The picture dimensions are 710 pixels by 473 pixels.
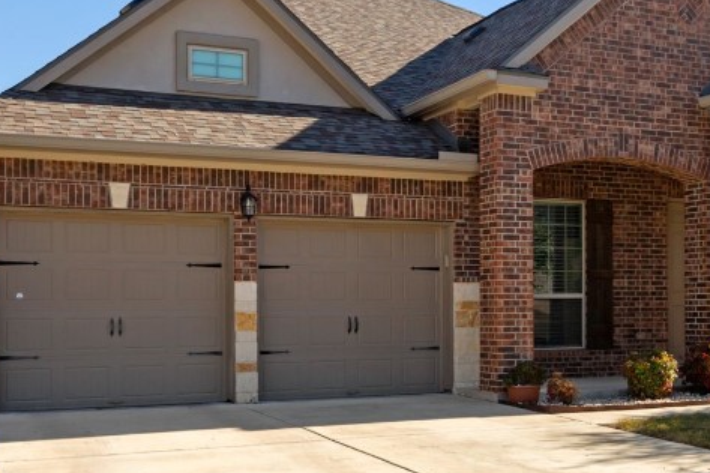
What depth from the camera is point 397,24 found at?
68.0 feet

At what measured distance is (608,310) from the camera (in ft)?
57.4

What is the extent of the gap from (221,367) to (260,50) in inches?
172

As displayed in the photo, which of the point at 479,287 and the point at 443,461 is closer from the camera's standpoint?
the point at 443,461

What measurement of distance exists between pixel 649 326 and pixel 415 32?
22.2 feet

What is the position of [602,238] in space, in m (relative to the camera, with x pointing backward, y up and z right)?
(-17.41, -0.03, 3.76)

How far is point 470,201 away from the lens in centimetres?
1528

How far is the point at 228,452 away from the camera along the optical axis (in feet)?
34.8

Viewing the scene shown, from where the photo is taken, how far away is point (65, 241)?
13.8m

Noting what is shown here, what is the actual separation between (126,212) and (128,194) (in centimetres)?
26

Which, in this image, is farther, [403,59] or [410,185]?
[403,59]

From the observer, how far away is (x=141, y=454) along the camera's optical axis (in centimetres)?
1056

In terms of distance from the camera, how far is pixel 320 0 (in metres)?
20.8

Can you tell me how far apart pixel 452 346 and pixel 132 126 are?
4.85 metres

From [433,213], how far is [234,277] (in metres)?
2.64

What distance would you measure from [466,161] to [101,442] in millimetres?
6016

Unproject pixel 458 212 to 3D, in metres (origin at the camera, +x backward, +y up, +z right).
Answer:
(-15.17, 0.31, 1.36)

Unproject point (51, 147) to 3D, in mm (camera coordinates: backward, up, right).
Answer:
(-13279, 985, -3253)

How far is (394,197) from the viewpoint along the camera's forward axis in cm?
1486

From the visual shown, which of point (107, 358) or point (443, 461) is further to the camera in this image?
point (107, 358)

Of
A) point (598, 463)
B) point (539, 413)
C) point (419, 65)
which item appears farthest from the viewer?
point (419, 65)

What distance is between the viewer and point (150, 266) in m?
14.2

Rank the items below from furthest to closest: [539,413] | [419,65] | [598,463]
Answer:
[419,65] > [539,413] > [598,463]
